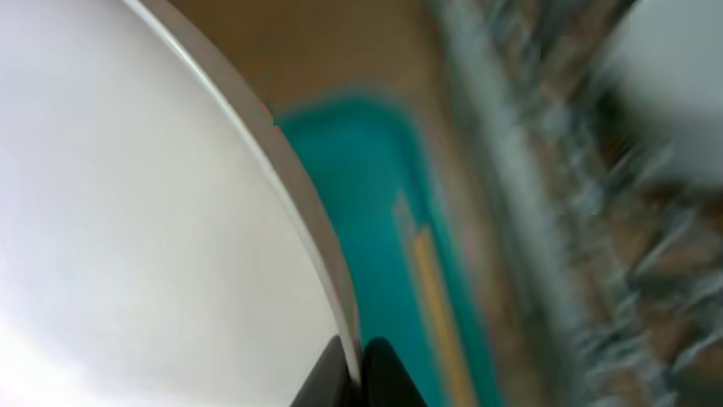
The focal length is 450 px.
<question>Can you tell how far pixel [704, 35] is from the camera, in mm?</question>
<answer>200 mm</answer>
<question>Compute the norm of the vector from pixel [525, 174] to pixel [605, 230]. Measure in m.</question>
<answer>0.057 m</answer>
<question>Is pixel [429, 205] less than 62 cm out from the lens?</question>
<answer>Yep</answer>
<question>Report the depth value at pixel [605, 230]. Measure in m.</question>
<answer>0.274 m</answer>
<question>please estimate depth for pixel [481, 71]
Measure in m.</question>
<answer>0.310 m</answer>
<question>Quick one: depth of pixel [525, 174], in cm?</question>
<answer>29.1 cm</answer>
